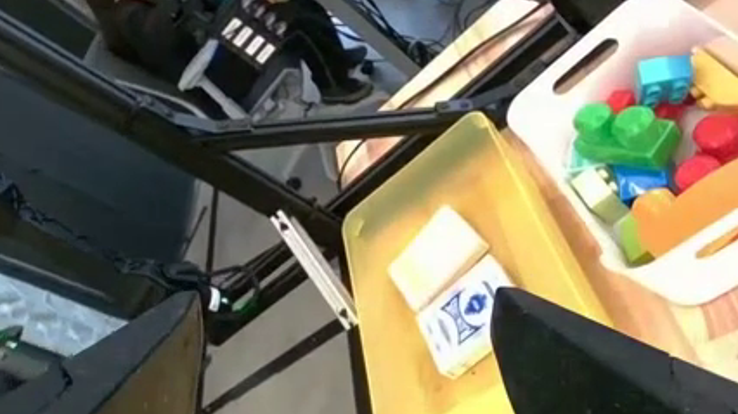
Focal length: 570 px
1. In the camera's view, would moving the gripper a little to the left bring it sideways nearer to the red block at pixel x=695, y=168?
No
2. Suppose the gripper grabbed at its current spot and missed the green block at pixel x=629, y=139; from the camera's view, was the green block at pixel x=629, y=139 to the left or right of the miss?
Right
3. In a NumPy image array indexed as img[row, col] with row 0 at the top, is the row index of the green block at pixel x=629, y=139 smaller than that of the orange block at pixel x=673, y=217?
Yes
